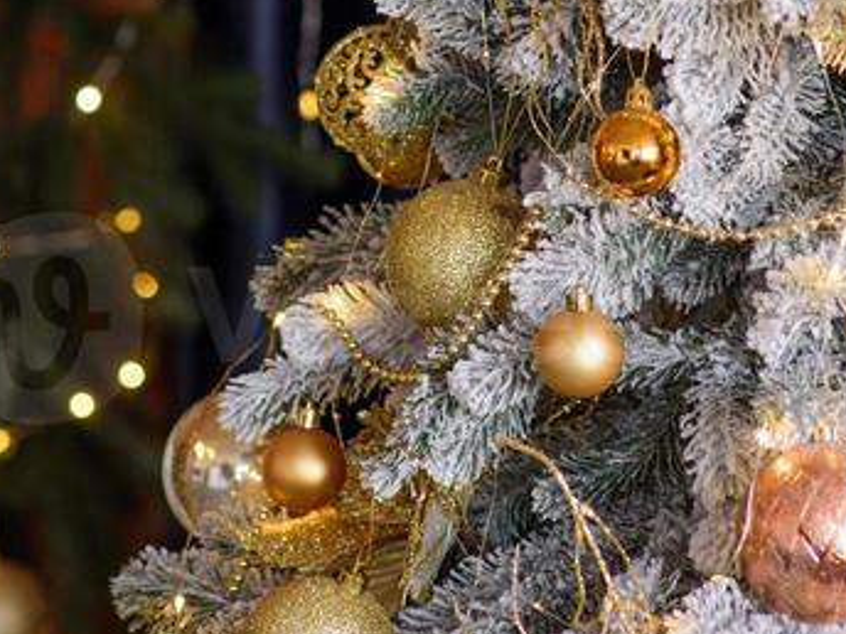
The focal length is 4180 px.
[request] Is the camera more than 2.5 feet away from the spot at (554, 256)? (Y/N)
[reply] Y
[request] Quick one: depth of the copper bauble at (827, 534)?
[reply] 5.8 feet
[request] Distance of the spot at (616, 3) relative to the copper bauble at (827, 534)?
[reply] 0.8 feet
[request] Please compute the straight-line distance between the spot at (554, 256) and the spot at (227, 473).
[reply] 1.1 feet
